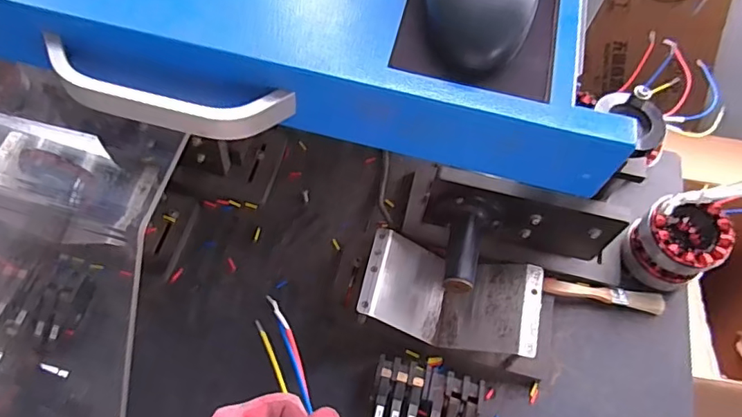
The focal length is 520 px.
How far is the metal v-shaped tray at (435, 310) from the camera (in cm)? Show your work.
Opposite edges: (363, 276), (540, 320)
True size ≈ 19.6 cm
Size in the image = √((540 - 363)² + (320 - 276)²) = 182 px
Distance from the camera = focal length · true size / size in the image = 520 · 19.6 / 182 = 56.0 cm
